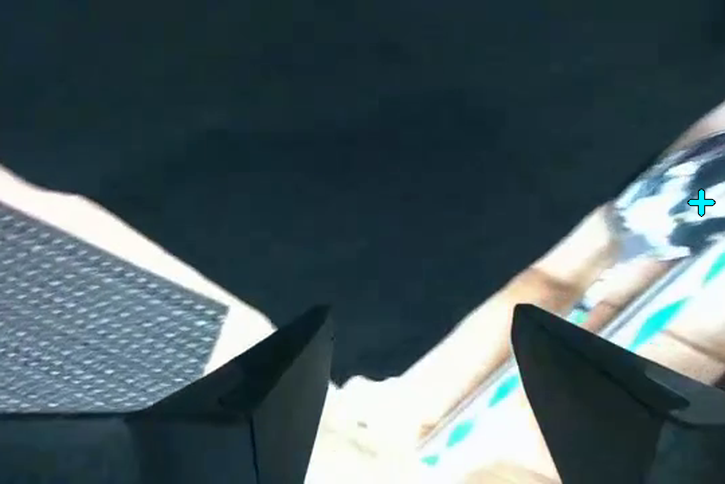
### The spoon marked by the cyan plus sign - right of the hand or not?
Yes

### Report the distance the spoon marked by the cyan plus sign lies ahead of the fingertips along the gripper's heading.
Approx. 5 cm

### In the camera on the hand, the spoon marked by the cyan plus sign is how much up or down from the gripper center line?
2 cm up

